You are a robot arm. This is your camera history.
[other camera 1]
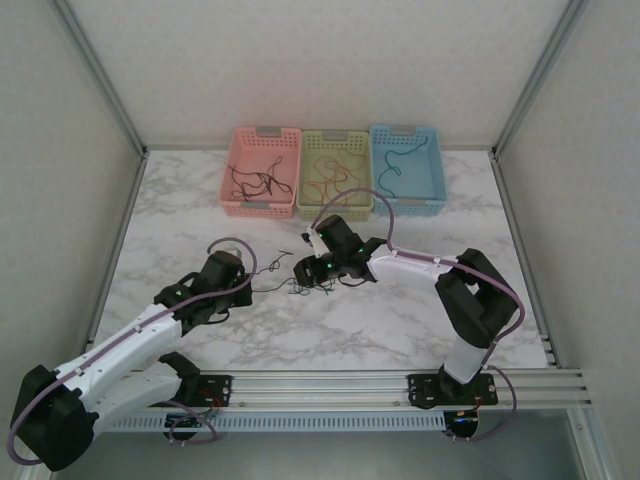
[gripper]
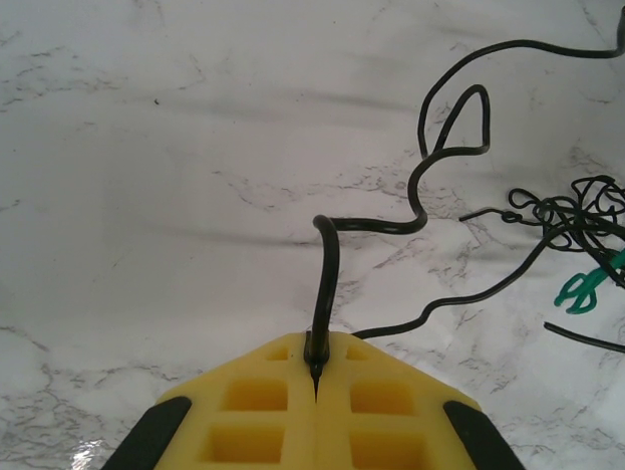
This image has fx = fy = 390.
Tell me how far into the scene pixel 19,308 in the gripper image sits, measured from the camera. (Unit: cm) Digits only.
14.5
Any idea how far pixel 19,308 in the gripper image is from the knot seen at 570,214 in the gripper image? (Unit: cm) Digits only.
26.3
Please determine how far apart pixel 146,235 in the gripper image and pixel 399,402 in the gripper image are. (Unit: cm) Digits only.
12.2
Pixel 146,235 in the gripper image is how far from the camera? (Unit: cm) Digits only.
15.8
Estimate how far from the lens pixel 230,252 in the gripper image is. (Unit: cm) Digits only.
16.6
